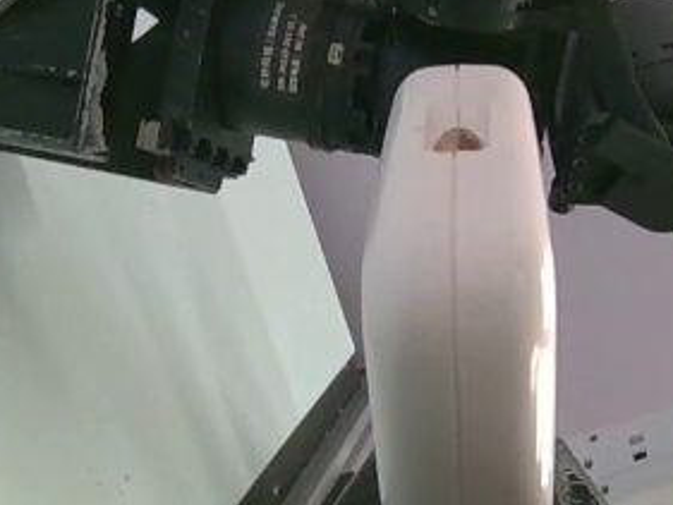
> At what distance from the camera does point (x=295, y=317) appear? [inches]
27.1
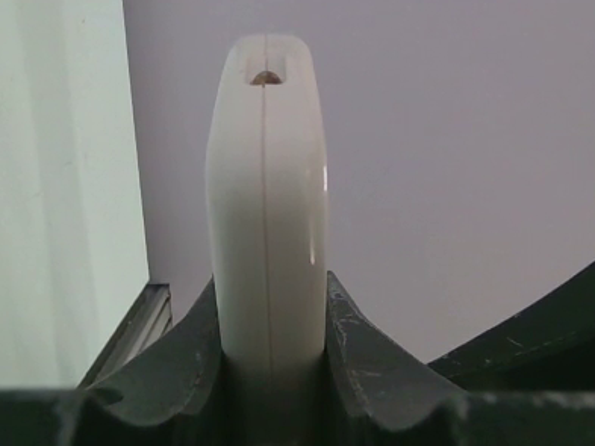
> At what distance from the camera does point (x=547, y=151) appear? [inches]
28.4
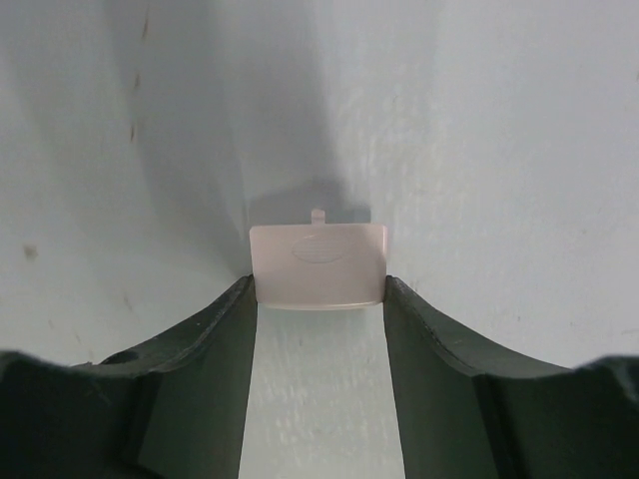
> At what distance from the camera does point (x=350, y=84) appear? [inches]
5.1
